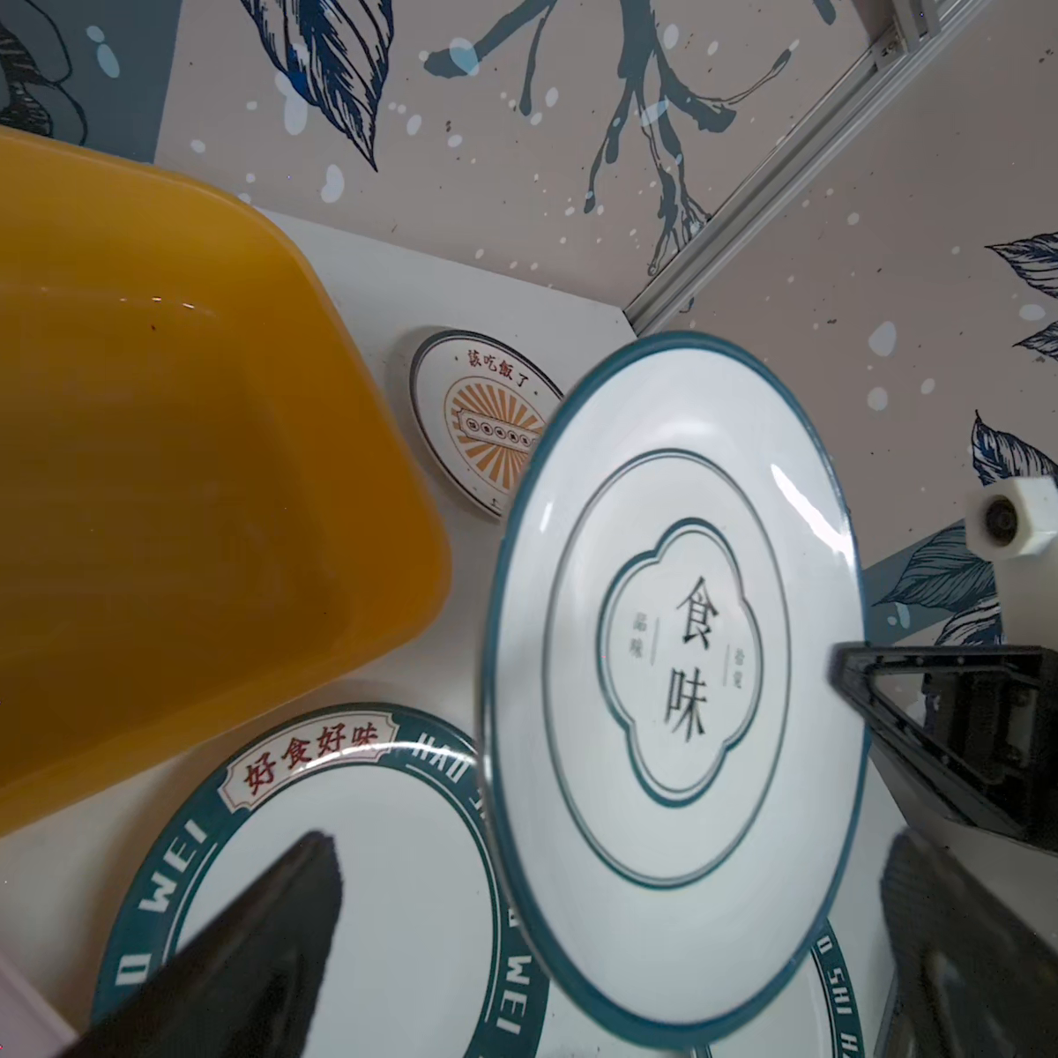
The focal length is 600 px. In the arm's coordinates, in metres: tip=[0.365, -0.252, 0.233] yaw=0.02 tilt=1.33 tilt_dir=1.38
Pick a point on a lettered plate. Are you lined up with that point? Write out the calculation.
Lettered plate: pixel (486, 398)
Going straight down, the gripper lands at: (201, 1027)
Gap right in the picture ~ 0.045 m
Gap up in the picture ~ 0.381 m
Picture right, in the arm's axes = (cos(yaw), sin(yaw)) = (cos(0.02), sin(0.02)) = (1.000, 0.020)
Picture up, in the arm's axes = (-sin(yaw), cos(yaw)) = (-0.020, 1.000)
Move = gap right * picture right + gap up * picture up = 0.045 * (1.000, 0.020) + 0.381 * (-0.020, 1.000) = (0.037, 0.382) m
New position = tip + move = (0.365, -0.252) + (0.037, 0.382) = (0.402, 0.130) m
Length of the move = sqrt(0.037**2 + 0.382**2) = 0.384 m
Lined up (within 0.02 m)? 0.384 >= 0.02, so no
